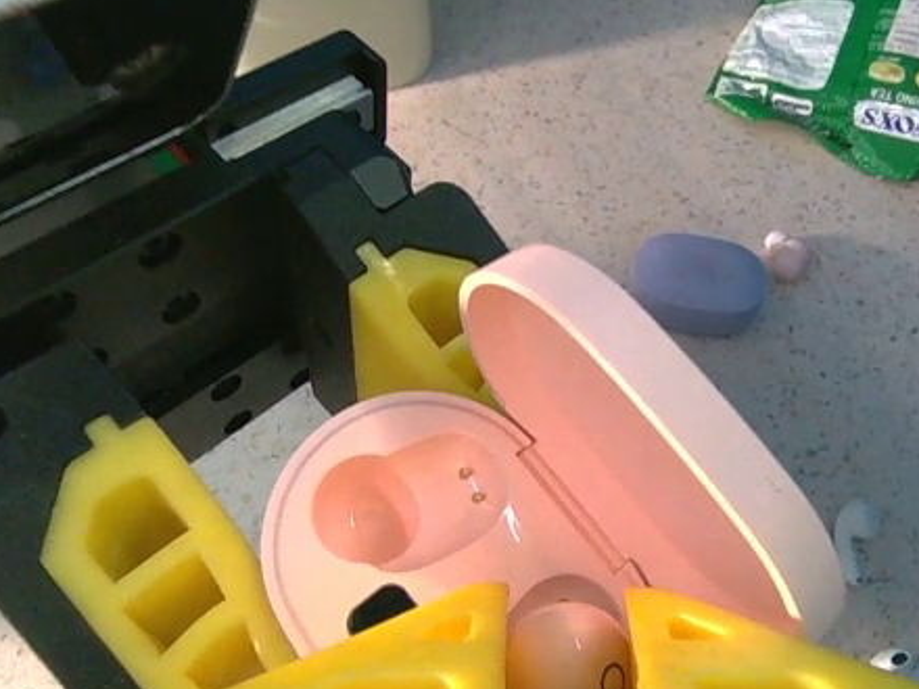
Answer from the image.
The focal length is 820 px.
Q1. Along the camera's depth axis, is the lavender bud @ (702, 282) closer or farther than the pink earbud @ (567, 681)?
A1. farther

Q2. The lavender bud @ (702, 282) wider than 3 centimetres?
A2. yes

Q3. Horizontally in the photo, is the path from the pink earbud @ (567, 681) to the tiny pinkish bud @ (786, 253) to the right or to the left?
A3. right

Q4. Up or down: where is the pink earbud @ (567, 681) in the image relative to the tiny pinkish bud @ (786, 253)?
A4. down

